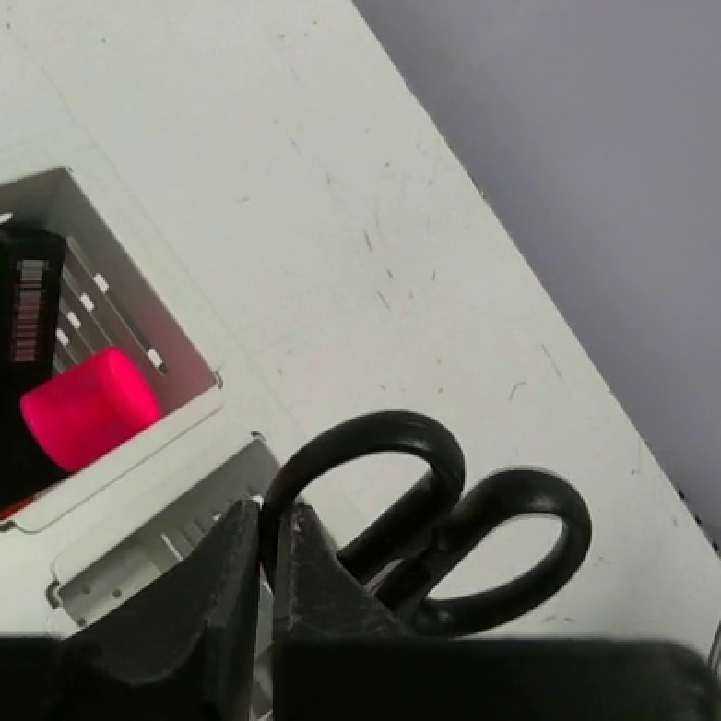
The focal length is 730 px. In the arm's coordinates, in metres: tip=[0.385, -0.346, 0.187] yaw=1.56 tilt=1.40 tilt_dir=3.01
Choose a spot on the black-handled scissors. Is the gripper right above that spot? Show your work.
Black-handled scissors: pixel (428, 531)
Spot straight below the gripper: (20, 651)
Gap right in the picture ~ 0.021 m
Gap up in the picture ~ -0.005 m (as if seen from straight overhead; perspective puts the point's pixel above the landing spot)
Picture right, in the arm's axes = (cos(yaw), sin(yaw)) = (cos(1.56), sin(1.56)) = (0.011, 1.000)
Picture up, in the arm's axes = (-sin(yaw), cos(yaw)) = (-1.000, 0.011)
Move = gap right * picture right + gap up * picture up = 0.021 * (0.011, 1.000) + (-0.005) * (-1.000, 0.011) = (0.005, 0.021) m
Goal = tip + move = (0.385, -0.346) + (0.005, 0.021) = (0.390, -0.325) m
Distance to move = sqrt(0.005**2 + 0.021**2) = 0.022 m
Lined up (within 0.02 m)? 0.022 >= 0.02, so no
